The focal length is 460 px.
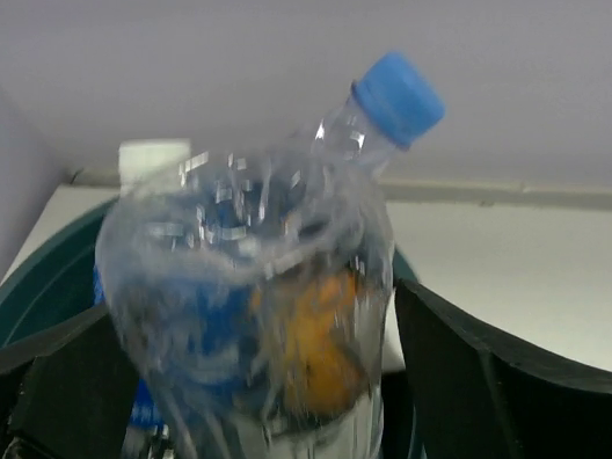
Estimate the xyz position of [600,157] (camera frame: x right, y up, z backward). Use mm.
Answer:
(307, 75, -484)

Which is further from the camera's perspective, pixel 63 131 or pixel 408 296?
pixel 63 131

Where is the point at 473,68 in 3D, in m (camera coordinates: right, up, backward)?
(0.154, 0.148, -0.426)

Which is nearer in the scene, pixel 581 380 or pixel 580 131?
pixel 581 380

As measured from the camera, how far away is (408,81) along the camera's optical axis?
6.12 inches

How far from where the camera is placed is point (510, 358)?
0.084 m

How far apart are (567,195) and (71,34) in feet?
1.841

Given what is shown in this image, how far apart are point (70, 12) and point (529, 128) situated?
474 millimetres

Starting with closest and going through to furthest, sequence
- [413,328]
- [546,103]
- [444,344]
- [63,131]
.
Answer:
[444,344]
[413,328]
[546,103]
[63,131]

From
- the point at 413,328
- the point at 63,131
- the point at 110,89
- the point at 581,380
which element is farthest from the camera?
the point at 63,131

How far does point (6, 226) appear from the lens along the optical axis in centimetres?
56.9

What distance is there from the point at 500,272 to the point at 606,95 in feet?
0.620

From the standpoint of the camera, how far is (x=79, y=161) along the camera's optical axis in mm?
647

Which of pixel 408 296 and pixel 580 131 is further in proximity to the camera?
pixel 580 131

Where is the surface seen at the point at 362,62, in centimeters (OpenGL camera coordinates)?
(5.3, 16.0, -44.0)

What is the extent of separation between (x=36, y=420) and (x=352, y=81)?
1.417 ft

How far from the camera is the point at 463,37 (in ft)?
1.326

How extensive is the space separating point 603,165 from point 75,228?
509mm

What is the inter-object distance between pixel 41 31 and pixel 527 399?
560 mm

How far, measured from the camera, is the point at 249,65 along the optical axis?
0.464 m

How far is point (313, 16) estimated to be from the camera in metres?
0.409

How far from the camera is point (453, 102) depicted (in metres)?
0.460

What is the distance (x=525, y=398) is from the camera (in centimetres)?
7.0
